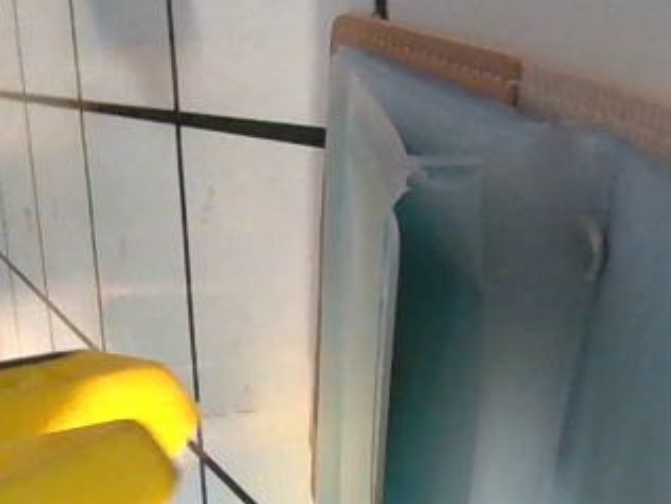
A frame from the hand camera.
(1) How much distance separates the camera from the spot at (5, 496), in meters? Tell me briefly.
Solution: The depth of the spot at (5, 496) is 0.128m.
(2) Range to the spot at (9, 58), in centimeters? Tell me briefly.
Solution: The z-distance from the camera to the spot at (9, 58) is 41.7cm.
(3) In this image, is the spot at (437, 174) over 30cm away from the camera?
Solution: Nope
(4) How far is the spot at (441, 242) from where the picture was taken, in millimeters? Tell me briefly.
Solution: In this image, the depth of the spot at (441, 242) is roughly 109mm.
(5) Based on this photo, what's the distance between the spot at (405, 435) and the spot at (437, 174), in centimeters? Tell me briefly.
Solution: The vector from the spot at (405, 435) to the spot at (437, 174) has a length of 3.5cm.
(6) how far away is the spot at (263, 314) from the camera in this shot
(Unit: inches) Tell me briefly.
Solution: The spot at (263, 314) is at a depth of 7.9in.
